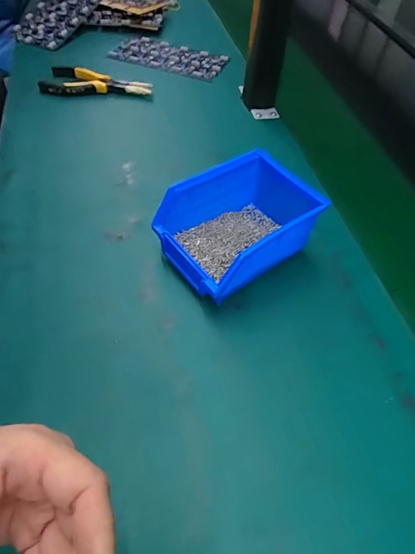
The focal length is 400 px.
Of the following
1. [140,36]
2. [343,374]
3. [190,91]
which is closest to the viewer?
[343,374]

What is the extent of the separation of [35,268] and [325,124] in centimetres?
49.0

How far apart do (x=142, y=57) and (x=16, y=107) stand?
0.23 metres

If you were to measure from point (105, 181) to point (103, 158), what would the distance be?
0.163ft

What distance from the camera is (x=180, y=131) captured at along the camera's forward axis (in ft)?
1.91

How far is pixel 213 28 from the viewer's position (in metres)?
0.87

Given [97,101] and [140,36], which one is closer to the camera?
[97,101]

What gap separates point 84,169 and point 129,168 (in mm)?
57

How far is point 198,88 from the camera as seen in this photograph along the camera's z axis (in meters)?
0.64

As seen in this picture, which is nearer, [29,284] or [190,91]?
[29,284]

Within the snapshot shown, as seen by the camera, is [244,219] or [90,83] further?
[90,83]

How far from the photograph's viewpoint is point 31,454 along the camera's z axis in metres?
0.18

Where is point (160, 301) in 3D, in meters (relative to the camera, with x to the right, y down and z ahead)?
(-0.044, 0.023, 0.389)

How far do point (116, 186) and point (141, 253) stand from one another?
11.0 cm

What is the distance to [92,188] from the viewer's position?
478mm

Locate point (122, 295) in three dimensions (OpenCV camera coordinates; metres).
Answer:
(-0.079, 0.017, 0.387)

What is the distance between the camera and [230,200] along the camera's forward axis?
0.43 metres

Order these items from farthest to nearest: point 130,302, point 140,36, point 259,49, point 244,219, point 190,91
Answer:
point 140,36
point 190,91
point 259,49
point 244,219
point 130,302

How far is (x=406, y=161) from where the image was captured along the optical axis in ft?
3.67

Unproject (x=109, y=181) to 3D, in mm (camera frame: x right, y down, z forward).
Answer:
(-116, -116, 482)

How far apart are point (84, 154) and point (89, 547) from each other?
18.24 inches

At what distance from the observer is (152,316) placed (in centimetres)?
37.7

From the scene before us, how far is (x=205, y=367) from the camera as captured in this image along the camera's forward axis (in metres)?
0.35
